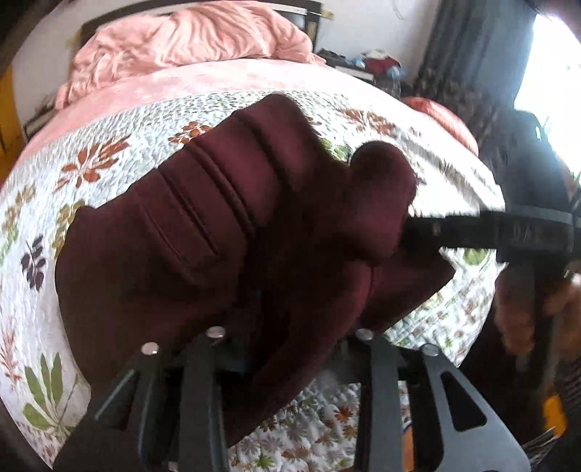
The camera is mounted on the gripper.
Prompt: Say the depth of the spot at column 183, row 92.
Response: 48.7 cm

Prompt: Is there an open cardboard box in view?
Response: no

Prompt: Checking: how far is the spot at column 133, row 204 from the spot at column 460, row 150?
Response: 93.4 cm

